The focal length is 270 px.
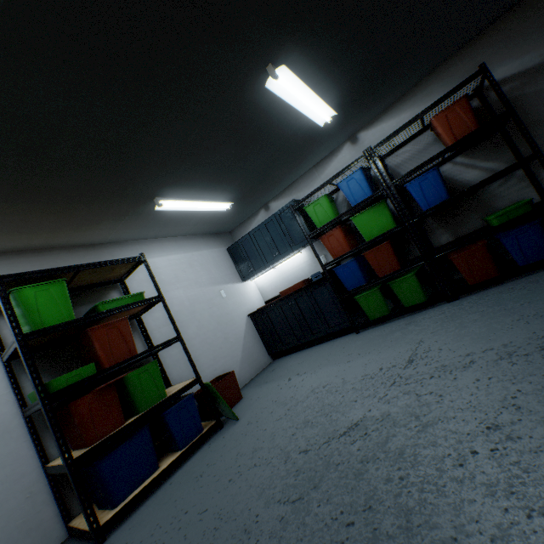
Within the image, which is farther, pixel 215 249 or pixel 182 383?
pixel 215 249

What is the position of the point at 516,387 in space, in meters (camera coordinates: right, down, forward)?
(1.19, 0.56, 1.33)

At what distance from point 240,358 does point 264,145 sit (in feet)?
9.70

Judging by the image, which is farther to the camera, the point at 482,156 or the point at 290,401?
the point at 482,156

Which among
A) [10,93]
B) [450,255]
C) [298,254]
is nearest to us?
[10,93]

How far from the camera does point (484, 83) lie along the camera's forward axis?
118 inches

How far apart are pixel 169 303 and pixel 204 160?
75.7 inches

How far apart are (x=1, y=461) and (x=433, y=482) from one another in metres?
2.88

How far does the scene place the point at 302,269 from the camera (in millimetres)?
4609

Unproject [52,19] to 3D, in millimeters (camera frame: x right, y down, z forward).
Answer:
(-980, -1128, 1213)

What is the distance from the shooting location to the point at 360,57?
241 cm

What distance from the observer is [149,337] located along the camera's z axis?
318 cm

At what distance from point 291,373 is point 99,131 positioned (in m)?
3.04

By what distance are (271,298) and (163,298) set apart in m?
2.45

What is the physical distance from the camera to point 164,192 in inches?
115

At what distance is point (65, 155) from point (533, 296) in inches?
145

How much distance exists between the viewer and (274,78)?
6.61ft

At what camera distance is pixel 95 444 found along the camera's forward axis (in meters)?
1.97

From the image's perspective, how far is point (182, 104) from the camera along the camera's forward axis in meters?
1.97

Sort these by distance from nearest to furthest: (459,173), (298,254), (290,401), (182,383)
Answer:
1. (290,401)
2. (182,383)
3. (459,173)
4. (298,254)

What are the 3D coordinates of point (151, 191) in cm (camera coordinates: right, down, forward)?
(-124, -83, 280)

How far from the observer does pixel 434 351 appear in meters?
2.09

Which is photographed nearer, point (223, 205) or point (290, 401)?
point (290, 401)
